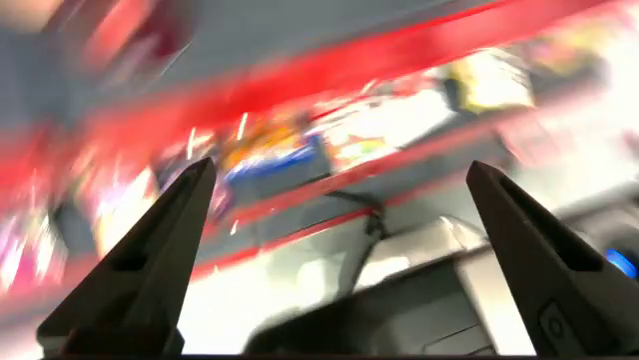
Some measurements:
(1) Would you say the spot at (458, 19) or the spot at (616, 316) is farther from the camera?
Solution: The spot at (458, 19)
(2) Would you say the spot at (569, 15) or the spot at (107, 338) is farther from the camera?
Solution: The spot at (569, 15)
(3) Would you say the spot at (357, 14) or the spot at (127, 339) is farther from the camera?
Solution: The spot at (357, 14)
